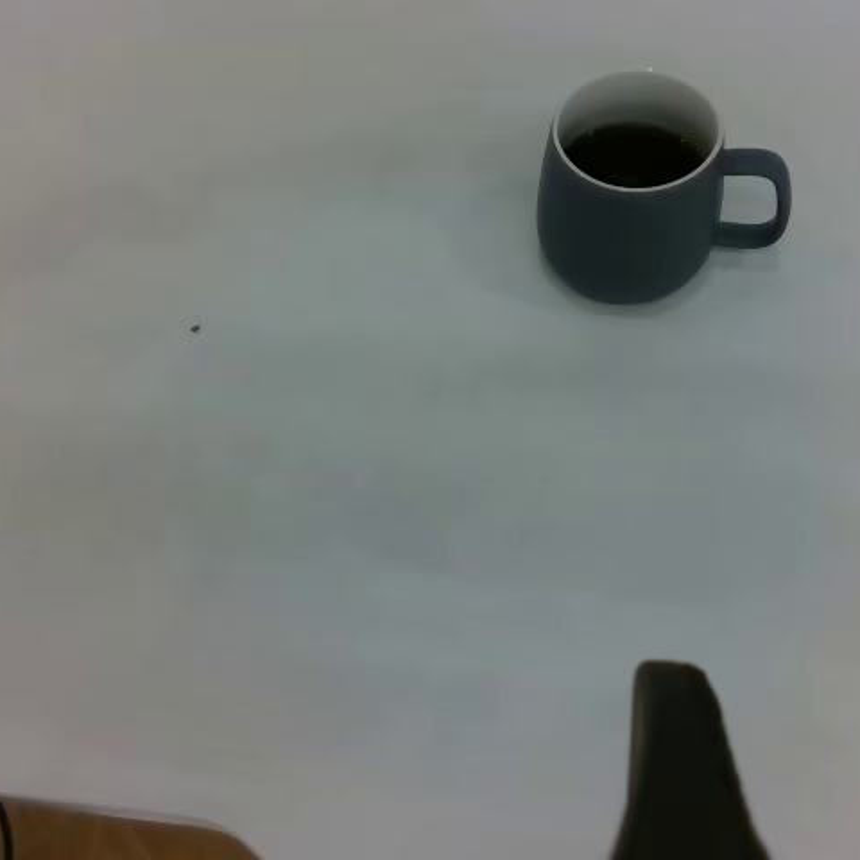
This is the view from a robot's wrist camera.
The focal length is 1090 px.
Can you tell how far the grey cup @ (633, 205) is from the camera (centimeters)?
That's 50.6 cm.

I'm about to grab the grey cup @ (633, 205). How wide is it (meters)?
Best guess: 0.107 m.

